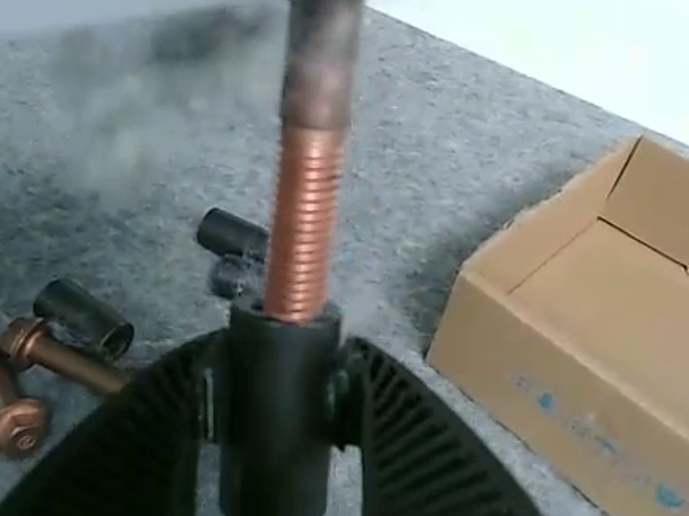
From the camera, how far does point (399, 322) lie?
0.29 m

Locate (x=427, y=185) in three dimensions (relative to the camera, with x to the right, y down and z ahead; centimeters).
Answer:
(4.3, -3.8, 36.8)

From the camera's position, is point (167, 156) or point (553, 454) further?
point (167, 156)

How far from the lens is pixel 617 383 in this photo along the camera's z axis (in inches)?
8.82

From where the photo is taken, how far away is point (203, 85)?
400mm

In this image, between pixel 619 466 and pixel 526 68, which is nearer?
pixel 619 466

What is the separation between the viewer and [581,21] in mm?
442

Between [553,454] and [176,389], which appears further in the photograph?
[553,454]

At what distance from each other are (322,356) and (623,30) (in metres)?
0.39

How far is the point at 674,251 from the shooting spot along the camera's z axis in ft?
1.15

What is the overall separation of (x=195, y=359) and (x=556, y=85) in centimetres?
41.5

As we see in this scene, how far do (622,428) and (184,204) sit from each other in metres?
0.20

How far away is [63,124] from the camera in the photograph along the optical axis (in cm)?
35.1

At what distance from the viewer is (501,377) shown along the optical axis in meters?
0.26

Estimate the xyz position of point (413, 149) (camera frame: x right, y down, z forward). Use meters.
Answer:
(0.038, -0.060, 0.389)

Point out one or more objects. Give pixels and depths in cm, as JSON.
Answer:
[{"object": "loose sleeve", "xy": [83, 312], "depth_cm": 25.3}, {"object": "smooth black cylindrical sleeve", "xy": [272, 450], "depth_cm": 11.7}]

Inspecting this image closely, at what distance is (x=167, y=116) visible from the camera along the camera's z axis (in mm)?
371
